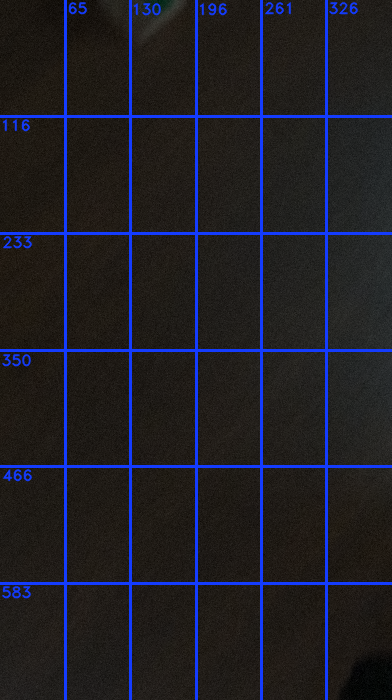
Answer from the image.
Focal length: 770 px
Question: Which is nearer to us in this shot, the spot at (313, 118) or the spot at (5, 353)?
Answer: Between the spot at (5, 353) and the spot at (313, 118), the nearer to the camera turns out to be the spot at (5, 353).

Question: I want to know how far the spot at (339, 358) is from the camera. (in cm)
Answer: The estimated depth of the spot at (339, 358) from the camera is 34.8 centimetres.

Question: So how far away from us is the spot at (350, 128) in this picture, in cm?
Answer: From the lens, the spot at (350, 128) is about 35.1 centimetres away.

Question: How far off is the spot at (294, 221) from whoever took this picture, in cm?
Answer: The depth at the spot at (294, 221) is 34.1 centimetres.

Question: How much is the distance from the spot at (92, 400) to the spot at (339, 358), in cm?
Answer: The straight-line distance between the spot at (92, 400) and the spot at (339, 358) is 11.2 centimetres.

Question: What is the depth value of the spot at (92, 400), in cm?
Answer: The camera's distance to the spot at (92, 400) comes out to 31.1 centimetres.

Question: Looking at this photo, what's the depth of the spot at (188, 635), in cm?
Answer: The spot at (188, 635) is at a depth of 32.4 centimetres.

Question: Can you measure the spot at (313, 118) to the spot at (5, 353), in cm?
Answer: The spot at (313, 118) and the spot at (5, 353) sit about 17.3 centimetres from each other.

